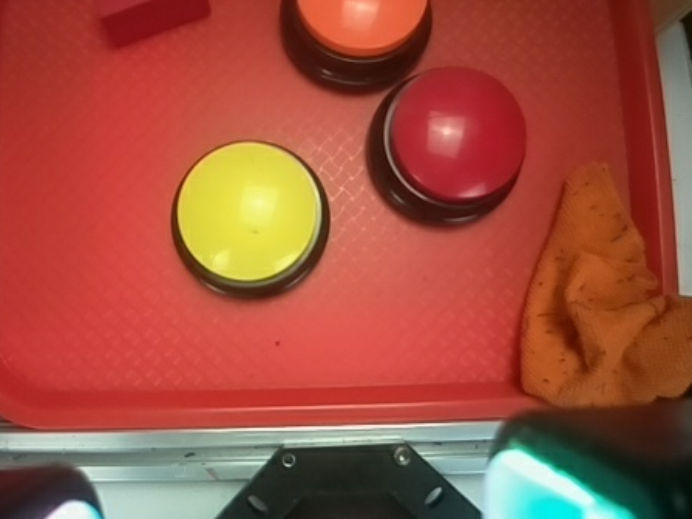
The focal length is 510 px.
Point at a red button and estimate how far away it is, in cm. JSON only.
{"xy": [457, 135], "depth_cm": 25.4}
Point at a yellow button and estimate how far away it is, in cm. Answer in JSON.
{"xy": [247, 215], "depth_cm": 25.1}
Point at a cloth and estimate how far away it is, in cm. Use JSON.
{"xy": [597, 312], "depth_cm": 26.3}
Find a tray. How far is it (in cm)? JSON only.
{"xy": [33, 366], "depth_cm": 28.3}
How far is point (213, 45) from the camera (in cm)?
29.0
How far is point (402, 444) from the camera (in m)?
0.265
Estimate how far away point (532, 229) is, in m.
0.288
